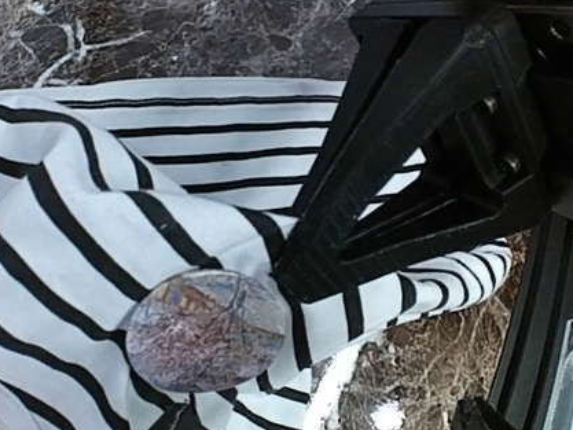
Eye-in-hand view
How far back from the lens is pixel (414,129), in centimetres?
approx. 10.5 centimetres
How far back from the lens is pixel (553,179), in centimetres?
approx. 11.5 centimetres
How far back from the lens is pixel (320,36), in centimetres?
approx. 33.2 centimetres
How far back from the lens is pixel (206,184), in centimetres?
approx. 25.2 centimetres
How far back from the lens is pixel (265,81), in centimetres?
approx. 29.2 centimetres
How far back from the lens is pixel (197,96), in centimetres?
approx. 26.9 centimetres
